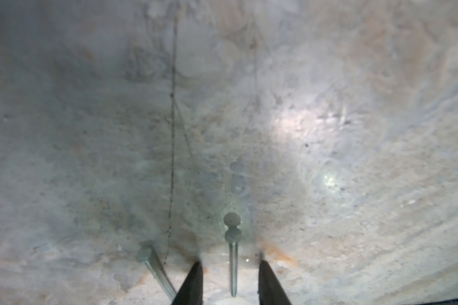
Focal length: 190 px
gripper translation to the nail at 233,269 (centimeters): 0.2 to the right / 0.2 down / 0.1 forward
